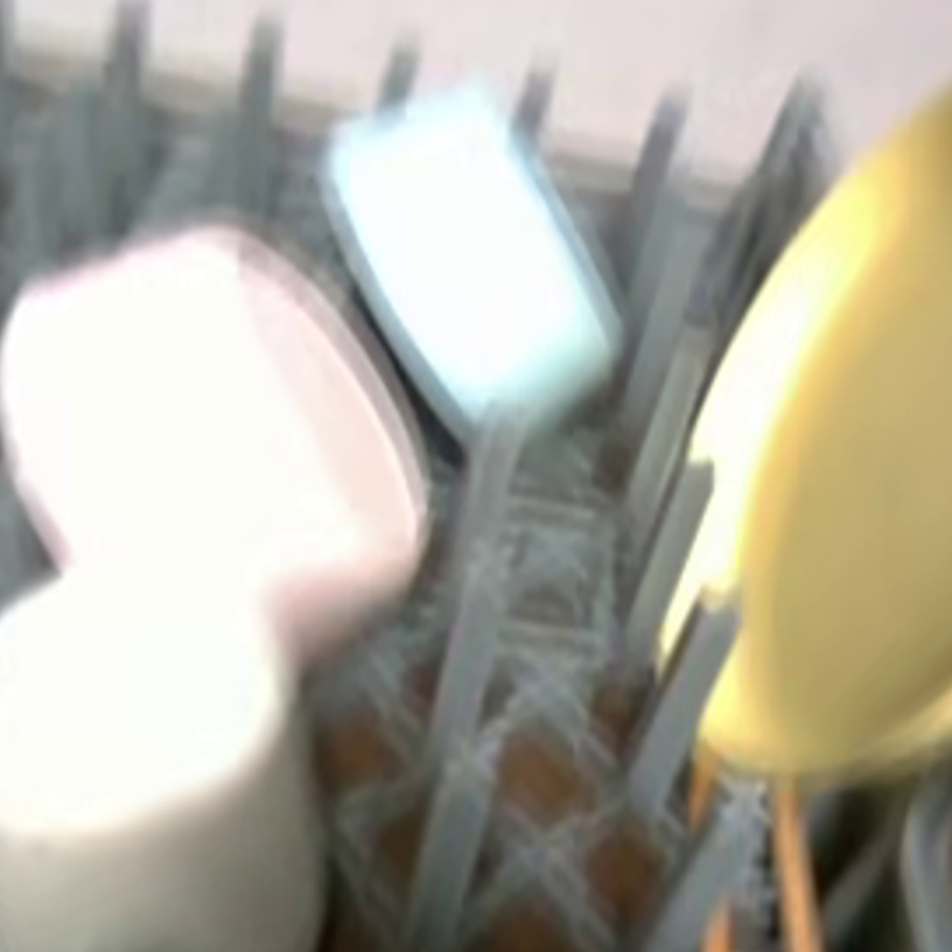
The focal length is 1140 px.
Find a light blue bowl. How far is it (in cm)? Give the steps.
Pixel: (467, 246)
Endpoints: (397, 111), (552, 421)
Apparent span = √((552 - 397)² + (421 - 111)²) = 347 px
Real span ≈ 10.3 cm
Depth = focal length · real span / apparent span = 1140 · 10.3 / 347 = 33.8 cm
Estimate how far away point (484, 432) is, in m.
0.291
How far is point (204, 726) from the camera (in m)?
0.192
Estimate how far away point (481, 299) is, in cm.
32.3
